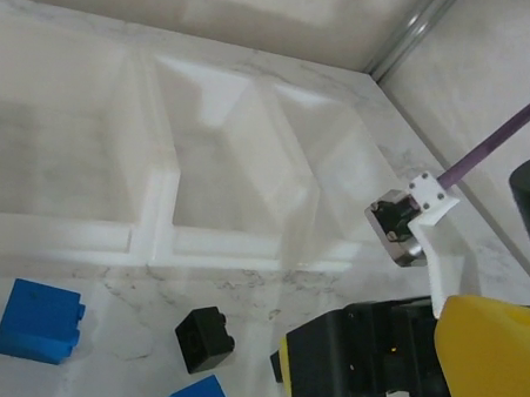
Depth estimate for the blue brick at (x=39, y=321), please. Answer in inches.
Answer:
It's about 9.9 inches away.
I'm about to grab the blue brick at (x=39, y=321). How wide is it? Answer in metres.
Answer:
Best guess: 0.042 metres.
